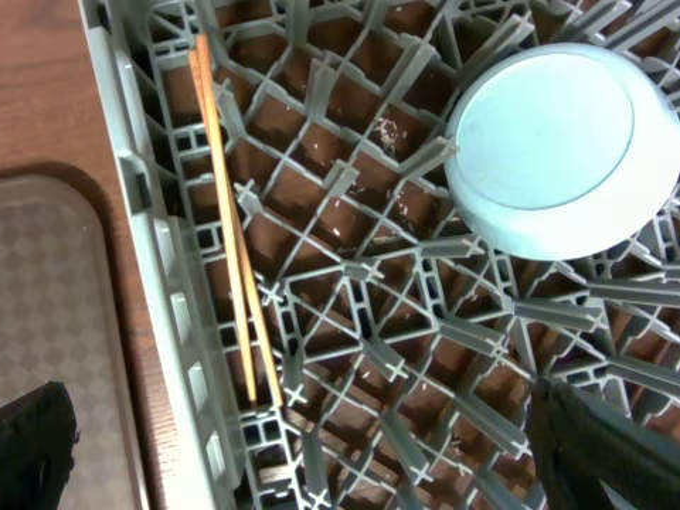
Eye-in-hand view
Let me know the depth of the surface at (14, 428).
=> 2.8 inches
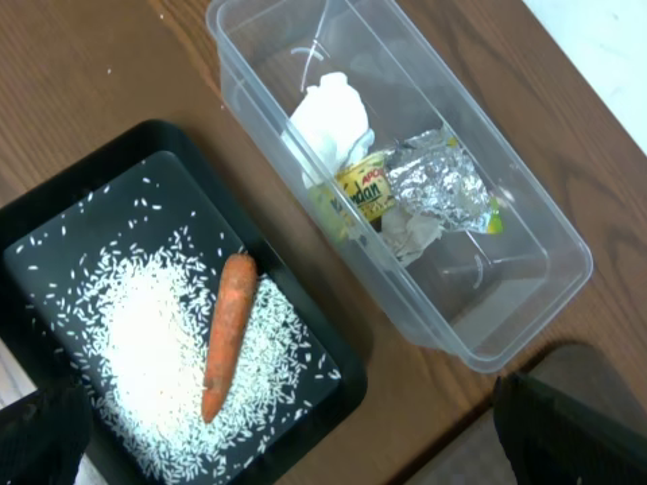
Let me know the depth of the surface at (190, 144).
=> 13.1 inches
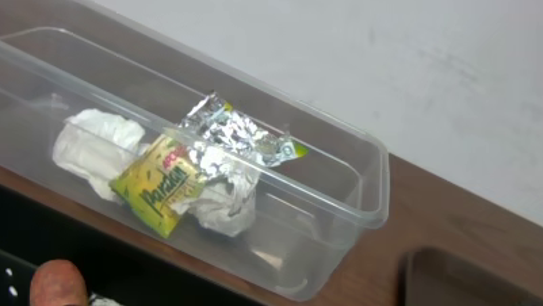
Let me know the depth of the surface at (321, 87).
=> 23.8 inches
